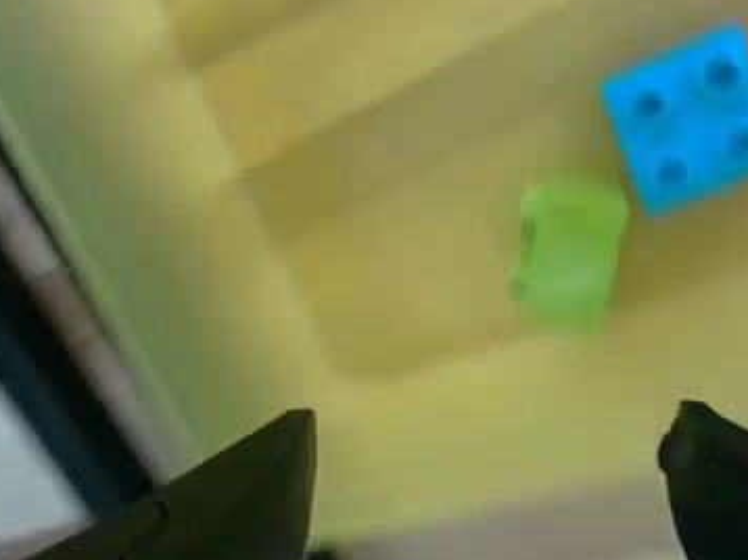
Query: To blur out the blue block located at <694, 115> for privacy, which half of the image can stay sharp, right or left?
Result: left
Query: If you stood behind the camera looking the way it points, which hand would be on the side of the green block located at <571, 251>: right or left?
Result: right
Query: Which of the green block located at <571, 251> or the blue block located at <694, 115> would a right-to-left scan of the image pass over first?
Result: the blue block
